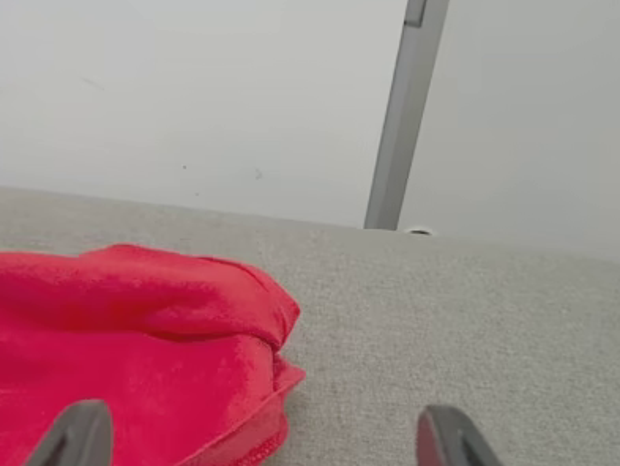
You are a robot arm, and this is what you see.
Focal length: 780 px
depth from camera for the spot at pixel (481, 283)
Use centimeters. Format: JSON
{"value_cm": 43.8}
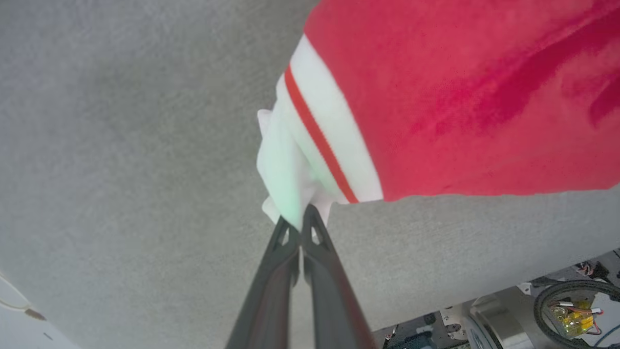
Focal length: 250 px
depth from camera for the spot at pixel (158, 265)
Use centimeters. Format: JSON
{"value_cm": 22.1}
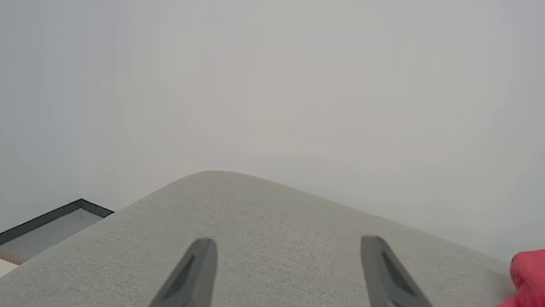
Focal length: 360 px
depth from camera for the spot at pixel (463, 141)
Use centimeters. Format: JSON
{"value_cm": 65.2}
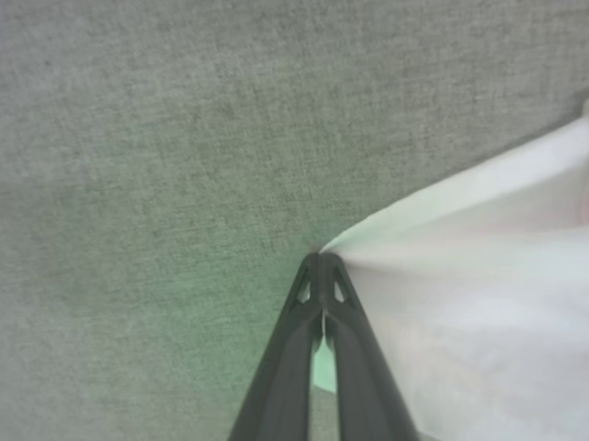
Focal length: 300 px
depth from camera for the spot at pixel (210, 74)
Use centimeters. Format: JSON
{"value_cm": 9.7}
